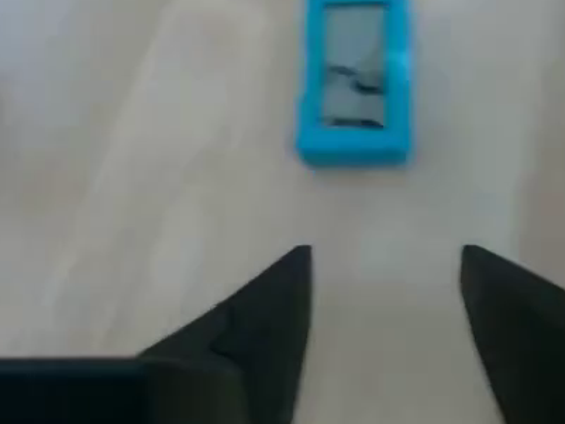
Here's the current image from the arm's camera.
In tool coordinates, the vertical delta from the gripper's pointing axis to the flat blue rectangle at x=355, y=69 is 4 cm up.
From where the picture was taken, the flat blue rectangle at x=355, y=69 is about 14 cm away.
